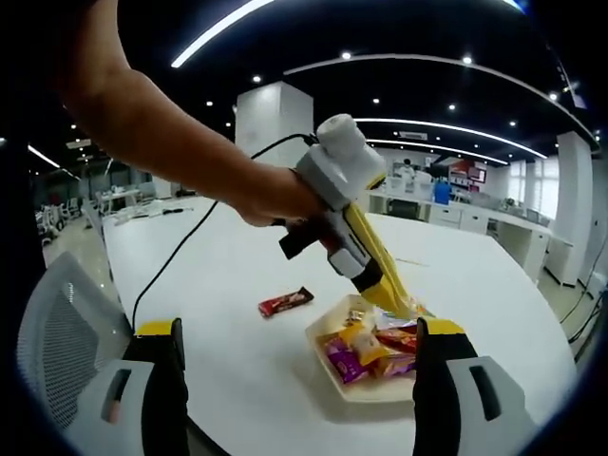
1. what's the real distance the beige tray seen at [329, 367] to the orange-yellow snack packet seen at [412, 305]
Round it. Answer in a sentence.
The vector from the beige tray seen at [329, 367] to the orange-yellow snack packet seen at [412, 305] has a length of 5 in.
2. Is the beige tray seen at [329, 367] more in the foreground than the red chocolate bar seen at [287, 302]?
Yes
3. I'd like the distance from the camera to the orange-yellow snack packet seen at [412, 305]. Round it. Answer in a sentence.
The photo places the orange-yellow snack packet seen at [412, 305] at a depth of 8 in.
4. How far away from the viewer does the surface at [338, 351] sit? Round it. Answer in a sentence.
The photo places the surface at [338, 351] at a depth of 8 in.
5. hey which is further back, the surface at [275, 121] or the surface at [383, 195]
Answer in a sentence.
Ranking the surface at [275, 121] and the surface at [383, 195] by depth, the farther comes out as the surface at [275, 121].
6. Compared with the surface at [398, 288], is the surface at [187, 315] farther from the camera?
Yes
